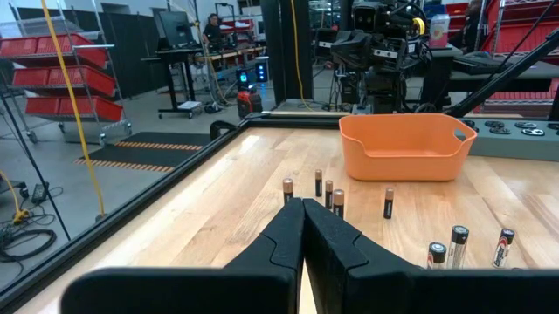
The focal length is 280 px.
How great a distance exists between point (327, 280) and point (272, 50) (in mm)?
4478

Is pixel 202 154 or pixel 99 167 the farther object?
pixel 99 167

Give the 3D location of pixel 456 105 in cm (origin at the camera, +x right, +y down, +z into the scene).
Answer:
(43.0, -13.3, 69.1)

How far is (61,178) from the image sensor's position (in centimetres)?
261.9

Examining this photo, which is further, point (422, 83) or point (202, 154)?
point (422, 83)

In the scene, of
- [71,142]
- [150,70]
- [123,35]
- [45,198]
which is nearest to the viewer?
[45,198]

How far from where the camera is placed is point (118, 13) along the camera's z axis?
4.286 metres

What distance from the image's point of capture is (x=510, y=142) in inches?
20.90

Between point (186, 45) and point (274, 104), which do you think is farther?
point (274, 104)

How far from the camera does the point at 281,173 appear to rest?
54.2 centimetres

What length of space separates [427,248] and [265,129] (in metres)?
0.558

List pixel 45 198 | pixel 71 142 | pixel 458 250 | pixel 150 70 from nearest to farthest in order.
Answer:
1. pixel 458 250
2. pixel 45 198
3. pixel 71 142
4. pixel 150 70

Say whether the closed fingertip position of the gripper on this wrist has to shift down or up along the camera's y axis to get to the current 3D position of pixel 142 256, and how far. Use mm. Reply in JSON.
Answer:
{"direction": "down", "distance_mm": 102}

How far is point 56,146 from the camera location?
352.5 cm

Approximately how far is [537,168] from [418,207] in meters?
0.268

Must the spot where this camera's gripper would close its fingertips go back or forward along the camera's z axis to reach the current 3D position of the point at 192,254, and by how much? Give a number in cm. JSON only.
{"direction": "forward", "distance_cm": 24.0}

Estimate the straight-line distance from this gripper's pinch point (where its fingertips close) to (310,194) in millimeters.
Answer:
359

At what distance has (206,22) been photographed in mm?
4356

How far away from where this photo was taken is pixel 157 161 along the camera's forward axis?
9.321ft

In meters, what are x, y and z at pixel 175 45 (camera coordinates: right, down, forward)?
(-1.441, -1.554, 3.827)

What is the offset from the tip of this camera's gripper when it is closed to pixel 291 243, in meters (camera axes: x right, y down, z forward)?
(-0.008, 0.001, -0.042)

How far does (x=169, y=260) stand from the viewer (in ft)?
1.124

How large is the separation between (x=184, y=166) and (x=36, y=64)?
4.180m

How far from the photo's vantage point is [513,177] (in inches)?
18.41

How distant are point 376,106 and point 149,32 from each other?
522.1cm

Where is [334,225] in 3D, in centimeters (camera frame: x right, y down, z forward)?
(1.4, 1.8, 7.8)

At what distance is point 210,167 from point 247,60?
461.4 cm
